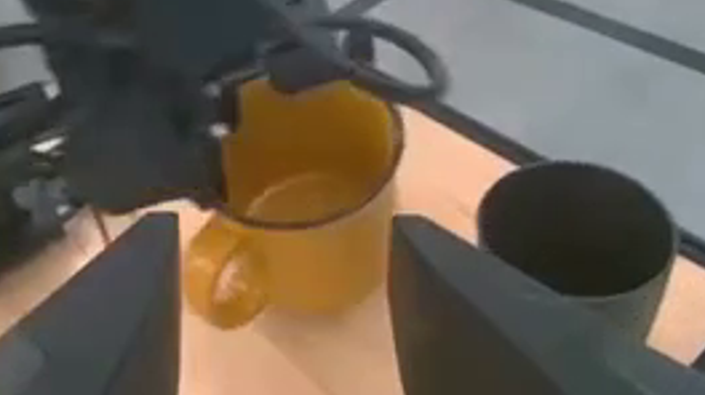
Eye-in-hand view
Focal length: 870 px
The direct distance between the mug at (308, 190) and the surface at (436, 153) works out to 4.0 inches.
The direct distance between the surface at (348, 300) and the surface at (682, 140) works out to 63.2 inches.
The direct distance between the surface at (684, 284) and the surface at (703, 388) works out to 18.6 inches.
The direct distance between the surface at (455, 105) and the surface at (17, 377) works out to 80.6 inches.
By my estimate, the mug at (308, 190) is 21.4 inches from the camera.
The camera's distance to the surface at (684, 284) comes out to 20.4 inches.
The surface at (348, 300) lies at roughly 20.0 inches from the camera.
